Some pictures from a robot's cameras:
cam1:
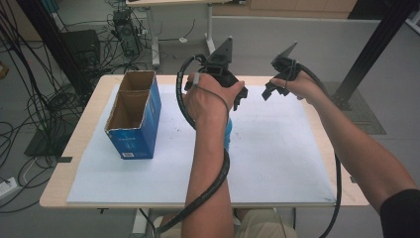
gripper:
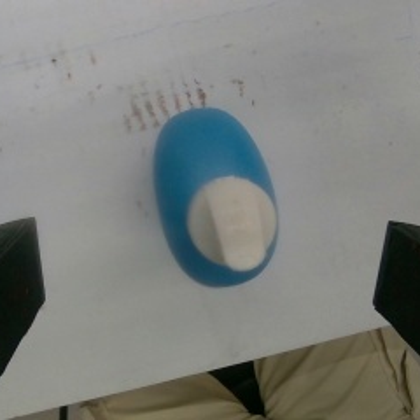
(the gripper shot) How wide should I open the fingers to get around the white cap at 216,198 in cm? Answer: 3.2
